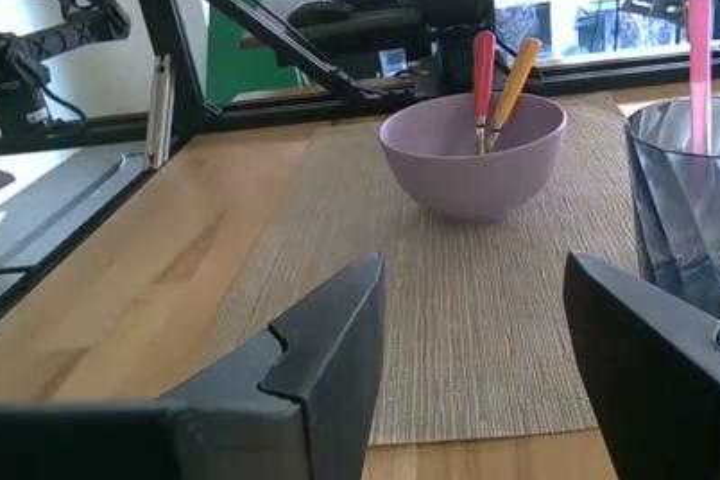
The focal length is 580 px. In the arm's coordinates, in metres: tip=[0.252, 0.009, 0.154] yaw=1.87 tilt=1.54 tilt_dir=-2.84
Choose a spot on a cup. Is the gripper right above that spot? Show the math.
Cup: at (719, 226)
Where the gripper would land: below the image
Offset right in the image ≈ 0.131 m
Offset up in the image ≈ 0.170 m
Image right, in the arm's axes = (cos(yaw), sin(yaw)) = (cos(1.87), sin(1.87)) = (-0.295, 0.956)
Image up, in the arm's axes = (-sin(yaw), cos(yaw)) = (-0.956, -0.295)
Move = offset right × image right + offset up × image up = 0.131 × (-0.295, 0.956) + 0.170 × (-0.956, -0.295) = (-0.201, 0.075) m
Goal = tip + move = (0.252, 0.009) + (-0.201, 0.075) = (0.051, 0.084) m
Distance to move = √((-0.201)² + 0.075²) = 0.215 m
Lined up (within 0.02 m)? 0.215 ≥ 0.02, so no
